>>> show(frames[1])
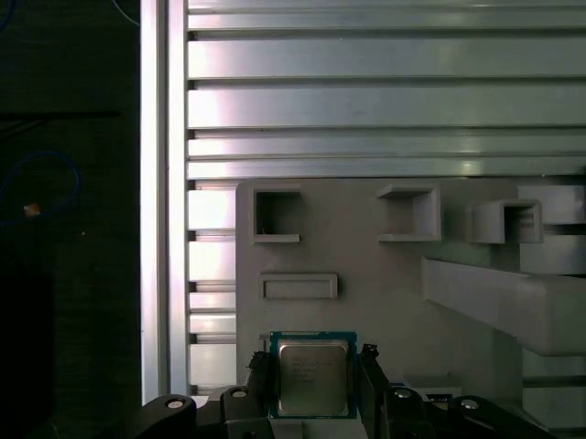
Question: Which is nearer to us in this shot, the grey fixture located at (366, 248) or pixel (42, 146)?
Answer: Should be the grey fixture located at (366, 248).

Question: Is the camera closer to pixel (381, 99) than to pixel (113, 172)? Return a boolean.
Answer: true

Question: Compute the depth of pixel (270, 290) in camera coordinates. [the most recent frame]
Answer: Somewhere near 0.268m.

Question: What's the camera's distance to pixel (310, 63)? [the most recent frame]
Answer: About 0.288m from the camera.

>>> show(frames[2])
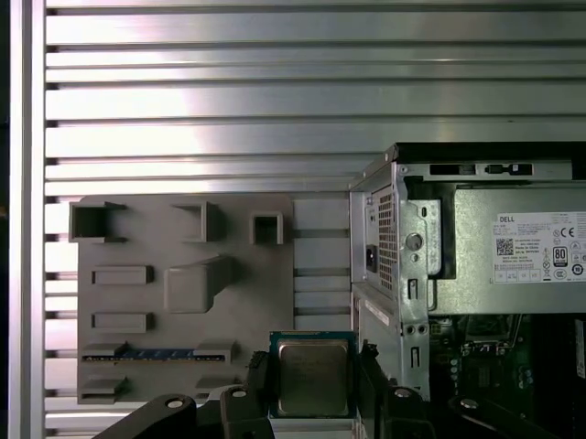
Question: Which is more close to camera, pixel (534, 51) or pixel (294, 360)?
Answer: Pixel (294, 360) is the nearer one.

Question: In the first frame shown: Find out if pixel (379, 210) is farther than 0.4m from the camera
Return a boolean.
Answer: false

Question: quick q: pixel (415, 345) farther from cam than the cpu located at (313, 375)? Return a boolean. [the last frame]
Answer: true

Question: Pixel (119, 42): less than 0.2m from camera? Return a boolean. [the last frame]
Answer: false

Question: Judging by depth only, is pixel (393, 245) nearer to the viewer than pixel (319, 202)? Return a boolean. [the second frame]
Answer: true

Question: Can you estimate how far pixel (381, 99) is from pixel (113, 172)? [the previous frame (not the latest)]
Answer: About 1.062m.

